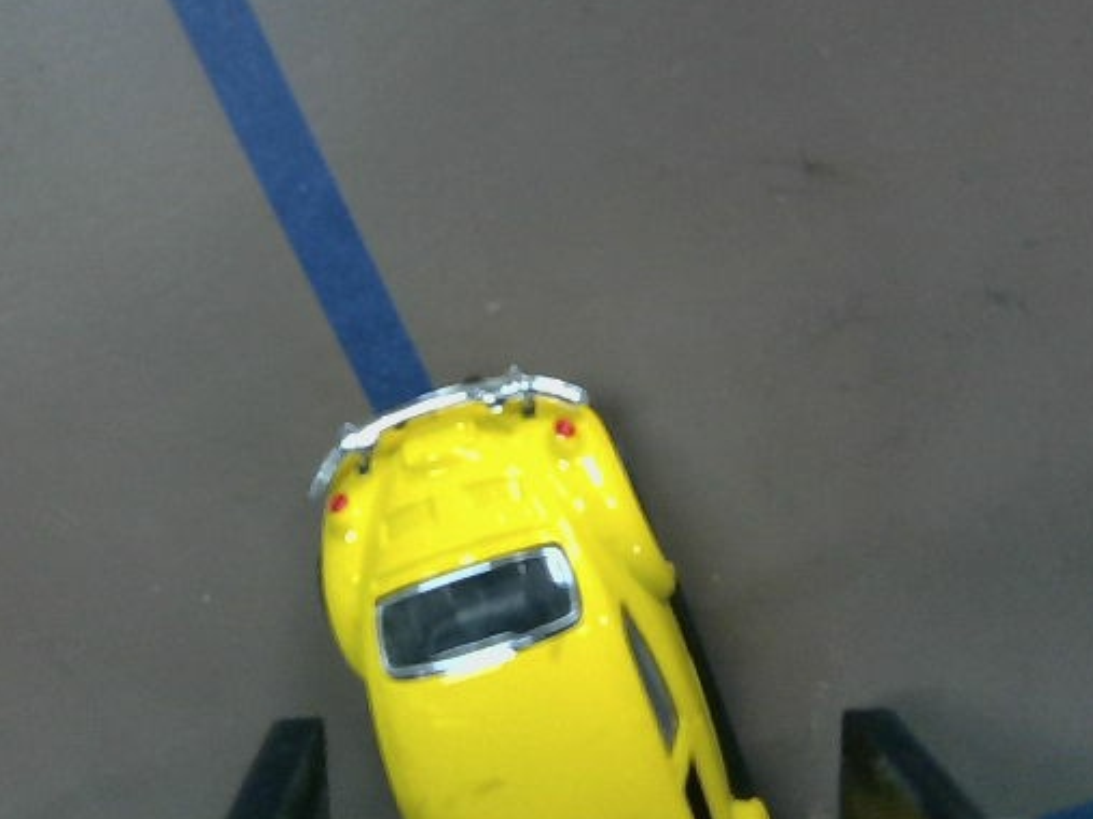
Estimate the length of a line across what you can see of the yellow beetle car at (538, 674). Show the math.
Real span ≈ 4.3 cm
Opposite edges: (378, 736), (678, 621)
Span in the image = √((678 − 378)² + (736 − 621)²) = 321 px
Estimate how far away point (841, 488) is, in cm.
14.7
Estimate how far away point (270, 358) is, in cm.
15.0
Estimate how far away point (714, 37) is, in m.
0.13
